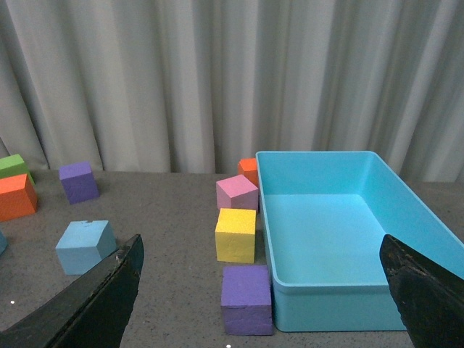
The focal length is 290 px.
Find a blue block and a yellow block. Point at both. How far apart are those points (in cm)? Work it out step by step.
Blue block: pixel (88, 242), depth ≈ 41.5 cm
Yellow block: pixel (235, 228), depth ≈ 43.6 cm
Gap in the image plane ≈ 21.5 cm
Depth gap = 43.6 − 41.5 = 2.1 cm
Straight-line distance = √(gap in the image plane² + depth gap²) = √(21.5² + 2.1²) = 21.6 cm
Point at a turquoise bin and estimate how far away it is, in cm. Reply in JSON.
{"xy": [330, 204], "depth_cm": 59.6}
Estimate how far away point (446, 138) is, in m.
0.646
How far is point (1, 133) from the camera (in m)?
0.676
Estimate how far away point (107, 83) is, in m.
0.622
